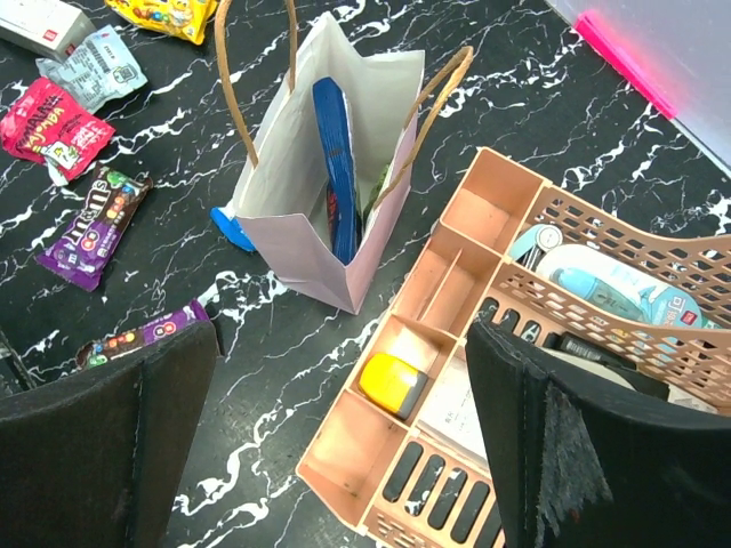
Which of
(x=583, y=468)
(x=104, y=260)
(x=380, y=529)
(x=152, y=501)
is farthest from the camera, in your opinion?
(x=104, y=260)

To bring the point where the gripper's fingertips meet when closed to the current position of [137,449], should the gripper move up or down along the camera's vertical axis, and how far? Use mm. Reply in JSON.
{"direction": "down", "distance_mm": 20}

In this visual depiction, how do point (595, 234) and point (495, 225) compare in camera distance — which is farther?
point (495, 225)

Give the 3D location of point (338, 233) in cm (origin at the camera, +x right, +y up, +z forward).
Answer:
(-1.8, 2.9, 29.1)

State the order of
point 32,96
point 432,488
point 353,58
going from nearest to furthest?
point 353,58
point 432,488
point 32,96

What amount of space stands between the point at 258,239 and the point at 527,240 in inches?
10.64

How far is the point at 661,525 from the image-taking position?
0.061 m

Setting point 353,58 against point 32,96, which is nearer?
point 353,58

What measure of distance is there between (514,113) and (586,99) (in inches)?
3.42

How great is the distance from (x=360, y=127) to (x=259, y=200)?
11.5 centimetres

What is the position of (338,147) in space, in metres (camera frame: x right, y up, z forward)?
(-0.018, 0.086, 0.296)

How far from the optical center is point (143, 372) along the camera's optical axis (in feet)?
0.320

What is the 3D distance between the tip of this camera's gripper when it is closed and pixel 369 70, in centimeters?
20.9

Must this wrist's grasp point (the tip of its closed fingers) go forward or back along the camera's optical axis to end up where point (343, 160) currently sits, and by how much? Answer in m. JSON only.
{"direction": "forward", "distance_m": 0.145}

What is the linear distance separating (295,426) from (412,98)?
307 mm

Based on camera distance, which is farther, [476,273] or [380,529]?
[476,273]

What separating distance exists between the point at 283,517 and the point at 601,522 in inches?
15.70

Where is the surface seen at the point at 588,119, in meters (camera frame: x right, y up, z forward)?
(0.251, 0.179, 0.503)

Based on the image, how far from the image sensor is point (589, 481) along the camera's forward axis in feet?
0.243

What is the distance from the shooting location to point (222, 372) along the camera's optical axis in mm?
436

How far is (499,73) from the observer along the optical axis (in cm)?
51.3

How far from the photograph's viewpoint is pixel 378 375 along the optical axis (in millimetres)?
387

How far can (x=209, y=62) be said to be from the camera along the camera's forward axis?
509mm

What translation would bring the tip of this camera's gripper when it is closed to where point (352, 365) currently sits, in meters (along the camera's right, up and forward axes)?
(-0.006, -0.069, 0.291)

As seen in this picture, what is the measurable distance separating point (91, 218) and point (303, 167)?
9.29 inches

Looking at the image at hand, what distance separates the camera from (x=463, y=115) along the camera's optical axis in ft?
1.642

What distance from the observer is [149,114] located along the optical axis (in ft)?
1.618
